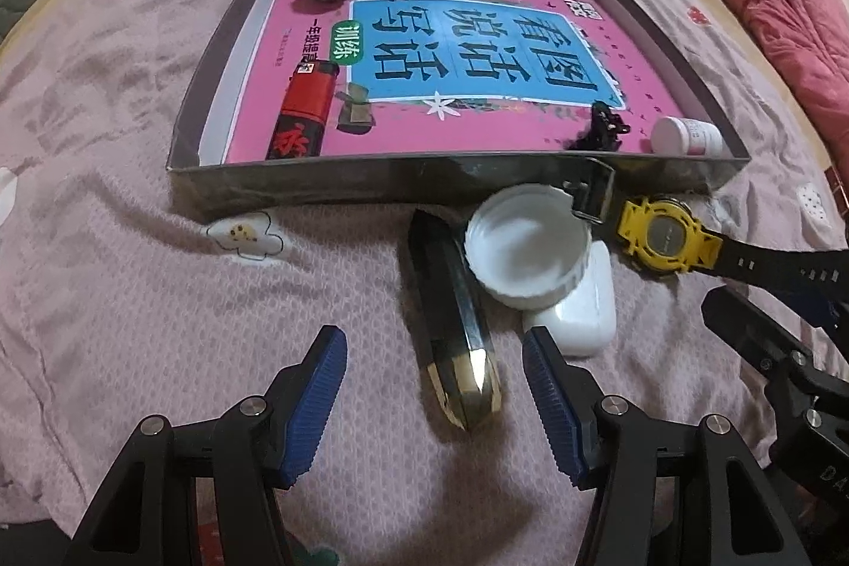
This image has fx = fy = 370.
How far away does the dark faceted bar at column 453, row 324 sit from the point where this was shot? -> 128mm
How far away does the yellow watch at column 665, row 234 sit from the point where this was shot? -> 165mm
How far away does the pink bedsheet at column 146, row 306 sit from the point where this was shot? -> 113mm
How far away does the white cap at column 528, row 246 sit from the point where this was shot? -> 146mm
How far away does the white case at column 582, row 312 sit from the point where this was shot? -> 142mm
